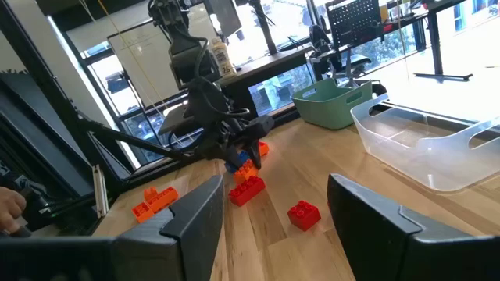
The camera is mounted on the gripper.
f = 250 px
Question: Shifting the gripper to the camera's right: is that moving closer to the red block at pixel x=305, y=217?
Answer: yes

Question: If the gripper needs to retreat from the red block at pixel x=305, y=217, does it go right or left from the camera's viewpoint?
Answer: left

